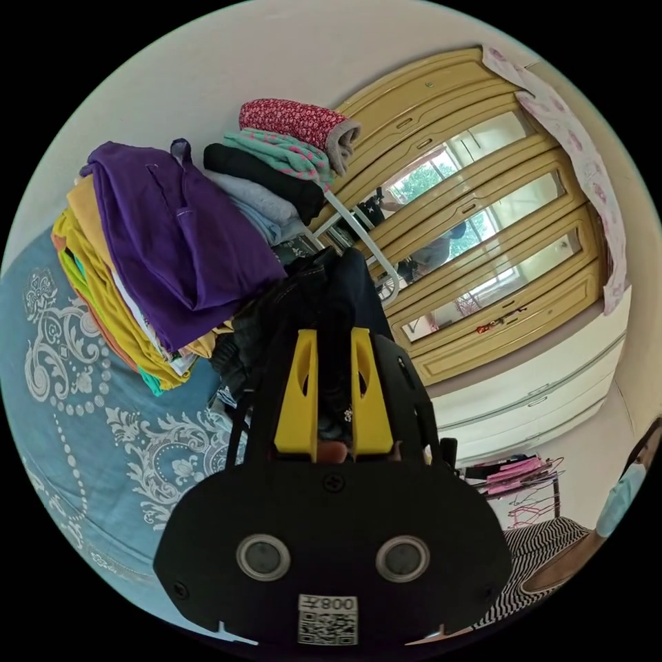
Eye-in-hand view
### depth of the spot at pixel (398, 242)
Approx. 71.6 cm.

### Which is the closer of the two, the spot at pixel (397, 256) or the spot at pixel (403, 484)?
The spot at pixel (403, 484).

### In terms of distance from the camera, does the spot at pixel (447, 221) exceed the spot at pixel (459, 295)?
No.

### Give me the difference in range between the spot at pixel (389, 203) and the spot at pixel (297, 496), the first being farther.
Approx. 62.3 cm.

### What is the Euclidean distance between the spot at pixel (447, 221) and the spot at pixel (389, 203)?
Approx. 24.2 cm.

